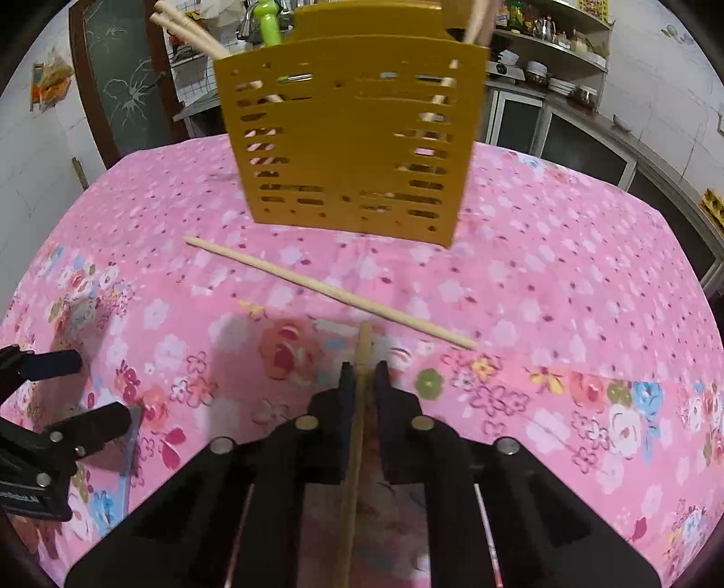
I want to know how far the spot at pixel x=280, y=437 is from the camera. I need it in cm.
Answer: 7.1
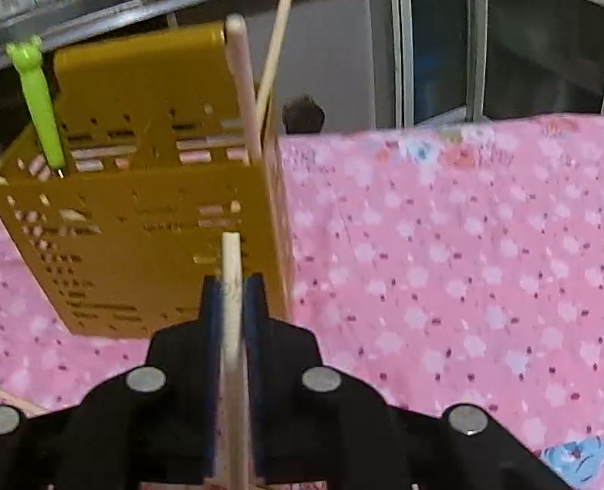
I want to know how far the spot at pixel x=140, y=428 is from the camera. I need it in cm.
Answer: 7.4
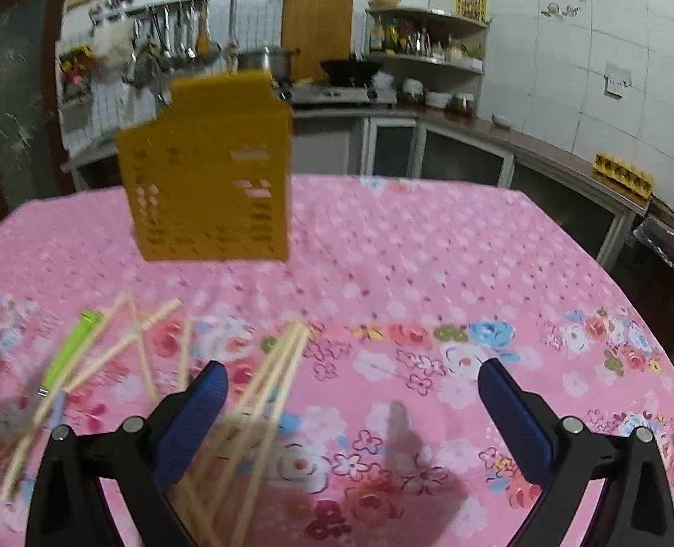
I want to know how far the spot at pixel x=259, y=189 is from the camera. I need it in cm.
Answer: 23.0
